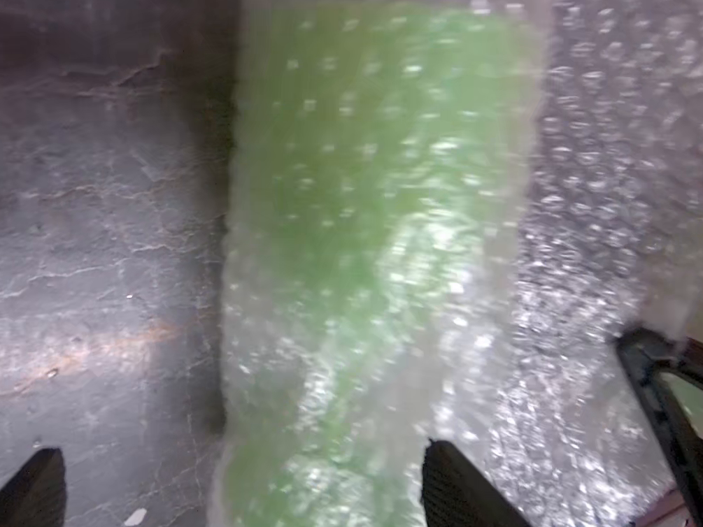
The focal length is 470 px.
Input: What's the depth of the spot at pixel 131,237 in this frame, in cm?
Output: 15 cm
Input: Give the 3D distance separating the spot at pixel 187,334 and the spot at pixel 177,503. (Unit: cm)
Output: 7 cm
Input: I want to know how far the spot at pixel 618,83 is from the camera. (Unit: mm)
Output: 174 mm
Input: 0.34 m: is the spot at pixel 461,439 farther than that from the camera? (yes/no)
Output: no
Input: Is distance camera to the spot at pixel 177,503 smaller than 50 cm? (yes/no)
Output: yes
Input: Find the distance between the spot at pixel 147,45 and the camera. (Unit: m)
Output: 0.14 m
